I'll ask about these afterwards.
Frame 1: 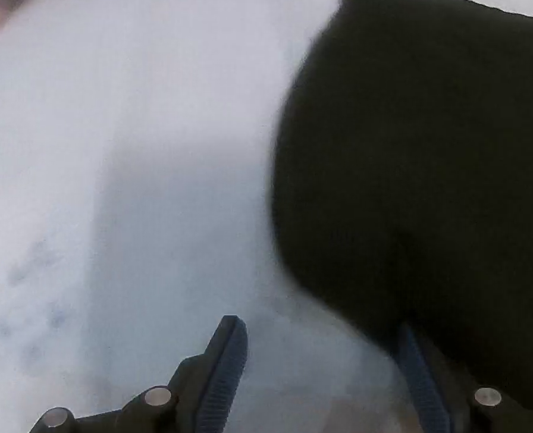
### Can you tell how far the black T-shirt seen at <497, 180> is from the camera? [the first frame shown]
I'd say 0.144 m.

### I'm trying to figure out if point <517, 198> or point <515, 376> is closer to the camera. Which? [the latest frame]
That would be point <515, 376>.

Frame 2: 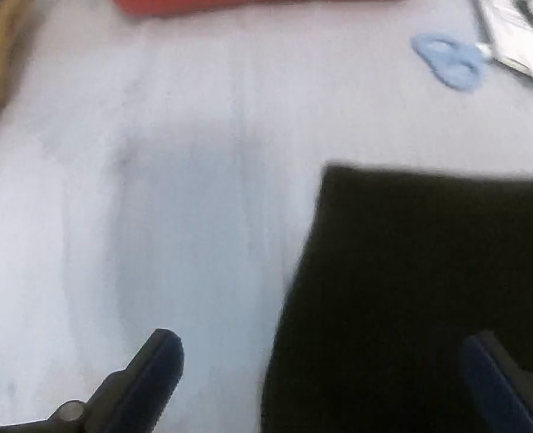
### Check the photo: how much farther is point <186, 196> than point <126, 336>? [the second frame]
Approximately 0.031 m.

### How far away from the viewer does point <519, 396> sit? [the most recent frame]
Somewhere near 0.064 m.

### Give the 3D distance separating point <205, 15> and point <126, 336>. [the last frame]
About 0.263 m apart.

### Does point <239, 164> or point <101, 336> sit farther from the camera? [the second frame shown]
Point <239, 164> is deeper.

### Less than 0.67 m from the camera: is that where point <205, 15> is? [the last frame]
yes

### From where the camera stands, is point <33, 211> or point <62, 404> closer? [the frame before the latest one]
Point <62, 404>, by the look of it.

